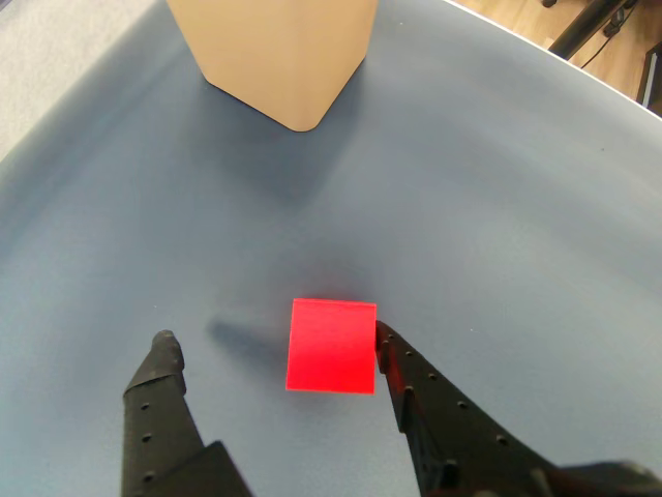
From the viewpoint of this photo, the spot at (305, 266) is 14.4cm away.
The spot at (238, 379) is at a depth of 13.5cm.
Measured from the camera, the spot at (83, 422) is 13.0cm away.
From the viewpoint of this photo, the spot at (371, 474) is 12.9cm away.
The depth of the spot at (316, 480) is 12.9cm.
